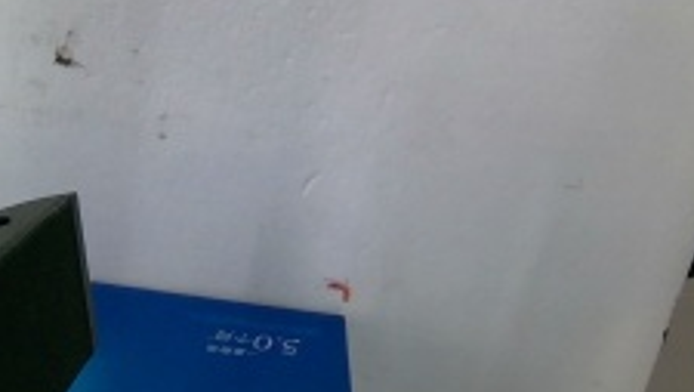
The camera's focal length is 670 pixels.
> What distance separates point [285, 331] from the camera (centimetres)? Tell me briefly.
Point [285, 331] lies at roughly 25.4 centimetres from the camera.
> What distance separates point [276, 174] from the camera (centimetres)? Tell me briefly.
Point [276, 174] lies at roughly 25.7 centimetres from the camera.
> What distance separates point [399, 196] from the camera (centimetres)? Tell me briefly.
Point [399, 196] lies at roughly 26.3 centimetres from the camera.
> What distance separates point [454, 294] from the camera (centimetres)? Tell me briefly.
Point [454, 294] lies at roughly 28.0 centimetres from the camera.
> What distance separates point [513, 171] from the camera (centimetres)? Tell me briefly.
Point [513, 171] lies at roughly 26.3 centimetres from the camera.
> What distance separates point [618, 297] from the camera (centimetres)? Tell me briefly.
Point [618, 297] lies at roughly 28.6 centimetres from the camera.
